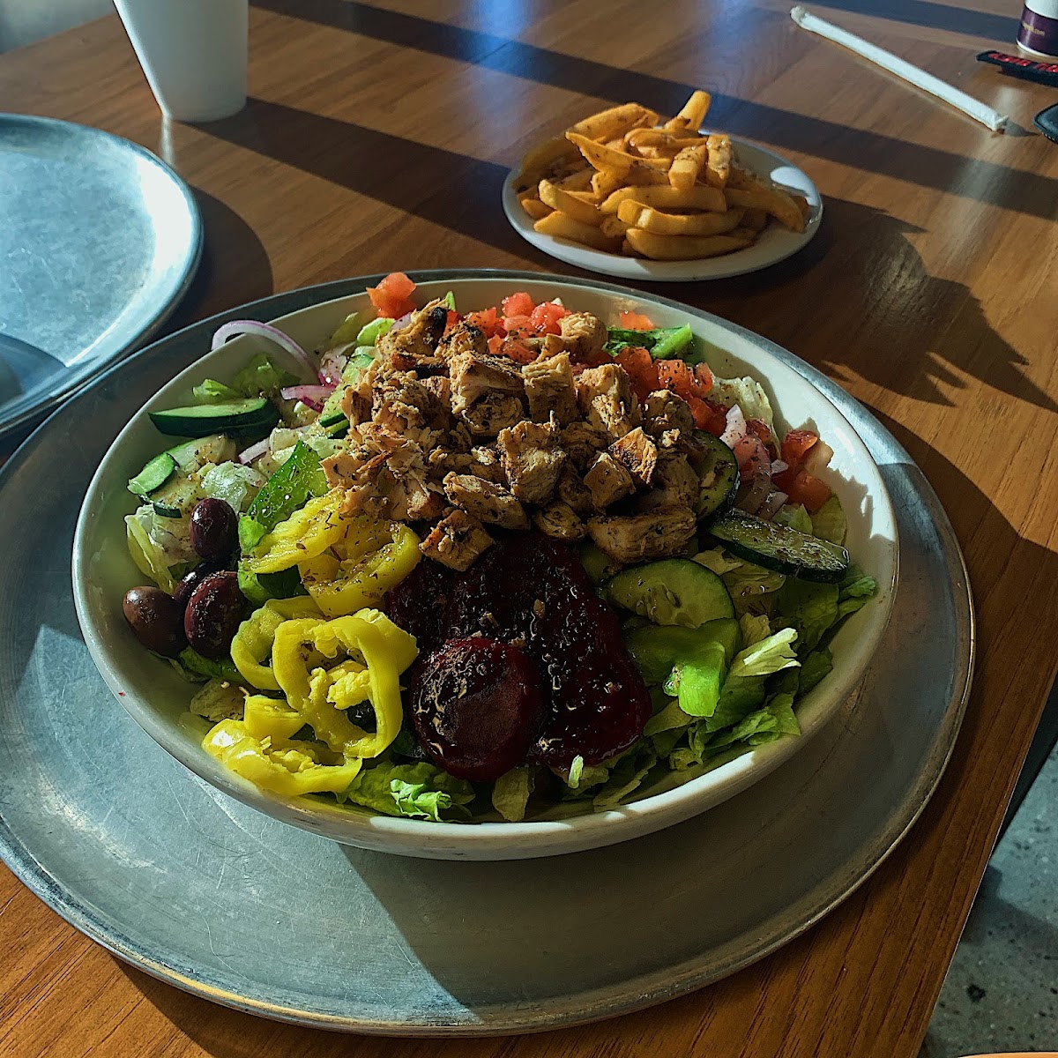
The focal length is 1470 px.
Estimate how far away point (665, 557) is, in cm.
48.7
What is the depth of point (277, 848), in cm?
46.6
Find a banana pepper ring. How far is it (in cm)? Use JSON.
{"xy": [279, 752], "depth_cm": 45.0}
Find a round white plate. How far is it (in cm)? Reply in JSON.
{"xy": [703, 266], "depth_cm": 70.0}
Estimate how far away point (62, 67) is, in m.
0.964
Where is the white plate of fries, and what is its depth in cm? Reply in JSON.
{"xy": [659, 196], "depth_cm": 70.6}
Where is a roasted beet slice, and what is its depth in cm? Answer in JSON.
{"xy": [556, 644], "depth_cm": 46.1}
